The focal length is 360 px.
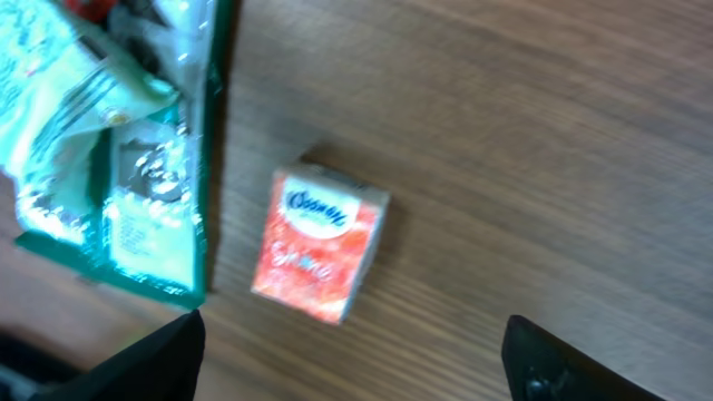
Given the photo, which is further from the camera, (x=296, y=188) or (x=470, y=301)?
(x=470, y=301)

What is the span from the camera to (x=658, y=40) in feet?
0.45

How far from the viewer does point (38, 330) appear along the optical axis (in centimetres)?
31.0

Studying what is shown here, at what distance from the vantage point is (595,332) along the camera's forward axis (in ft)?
0.61

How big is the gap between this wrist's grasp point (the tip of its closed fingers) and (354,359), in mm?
153

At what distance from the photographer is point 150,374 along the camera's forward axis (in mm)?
71

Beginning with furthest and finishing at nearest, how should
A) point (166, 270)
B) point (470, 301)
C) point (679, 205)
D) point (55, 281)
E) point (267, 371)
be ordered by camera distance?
point (55, 281) → point (267, 371) → point (166, 270) → point (470, 301) → point (679, 205)

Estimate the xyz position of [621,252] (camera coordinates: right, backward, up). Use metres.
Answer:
(0.126, -0.168, -0.025)

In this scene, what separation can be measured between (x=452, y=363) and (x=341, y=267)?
3.92 inches

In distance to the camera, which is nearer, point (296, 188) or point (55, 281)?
point (296, 188)

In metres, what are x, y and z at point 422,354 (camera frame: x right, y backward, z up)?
(0.042, -0.217, -0.094)

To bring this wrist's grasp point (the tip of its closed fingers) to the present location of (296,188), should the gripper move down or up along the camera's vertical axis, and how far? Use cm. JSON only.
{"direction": "up", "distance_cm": 4.0}

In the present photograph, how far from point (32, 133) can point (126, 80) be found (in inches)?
2.12

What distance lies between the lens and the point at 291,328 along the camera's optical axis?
0.774 feet

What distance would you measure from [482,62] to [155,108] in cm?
15.2

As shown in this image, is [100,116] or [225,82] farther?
[225,82]

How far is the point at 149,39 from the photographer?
174mm

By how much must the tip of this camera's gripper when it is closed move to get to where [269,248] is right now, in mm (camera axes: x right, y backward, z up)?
(-42, -88, 10)

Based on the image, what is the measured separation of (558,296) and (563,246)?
0.094 feet

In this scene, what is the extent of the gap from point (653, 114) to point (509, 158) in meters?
0.06

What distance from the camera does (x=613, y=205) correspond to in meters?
0.16

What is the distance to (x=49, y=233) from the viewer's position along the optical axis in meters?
0.24

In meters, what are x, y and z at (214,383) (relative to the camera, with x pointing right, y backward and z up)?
(-0.107, -0.277, -0.142)

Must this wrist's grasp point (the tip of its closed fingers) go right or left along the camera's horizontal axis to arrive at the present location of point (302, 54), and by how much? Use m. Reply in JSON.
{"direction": "left", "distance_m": 0.024}

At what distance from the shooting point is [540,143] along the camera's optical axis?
159 millimetres

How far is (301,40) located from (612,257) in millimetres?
179

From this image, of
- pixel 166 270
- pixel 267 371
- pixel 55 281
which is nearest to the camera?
pixel 166 270
